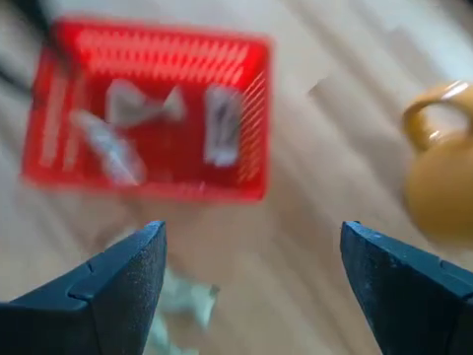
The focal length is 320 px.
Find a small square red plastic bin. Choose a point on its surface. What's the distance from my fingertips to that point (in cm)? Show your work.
Where the fingertips would meet: at (259, 233), depth ~ 10.9 cm
Small square red plastic bin: at (165, 57), depth ~ 23.8 cm
Forward = object depth - fingertip depth = 23.8 - 10.9 = 12.9 cm
Right of the fingertips ~ -5.8 cm
Down from the fingertips ~ -10.9 cm
Distance = sqrt(forward**2 + right**2 + down**2) = sqrt(12.9**2 + (-5.8)**2 + (-10.9)**2) = 17.9 cm
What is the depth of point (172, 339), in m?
0.241
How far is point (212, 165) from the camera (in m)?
0.258
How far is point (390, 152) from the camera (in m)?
0.276
